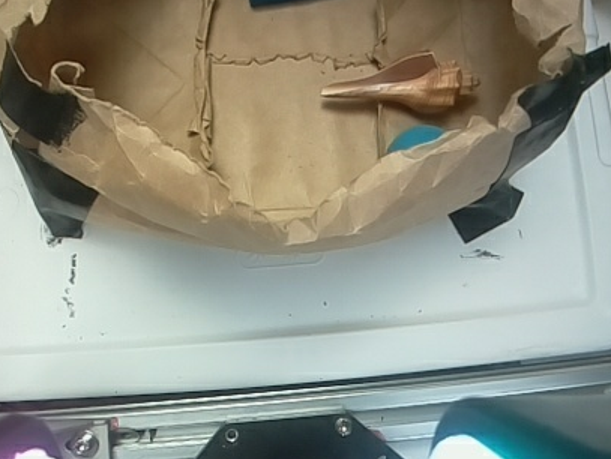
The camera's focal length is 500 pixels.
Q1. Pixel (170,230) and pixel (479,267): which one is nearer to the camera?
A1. pixel (170,230)

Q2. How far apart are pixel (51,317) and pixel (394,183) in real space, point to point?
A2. about 20.8 cm

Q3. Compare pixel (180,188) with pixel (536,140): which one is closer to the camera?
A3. pixel (180,188)

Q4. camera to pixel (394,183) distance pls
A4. about 16.7 cm

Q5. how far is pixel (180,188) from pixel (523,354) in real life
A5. about 22.6 cm

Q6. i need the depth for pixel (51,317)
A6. about 26.4 cm

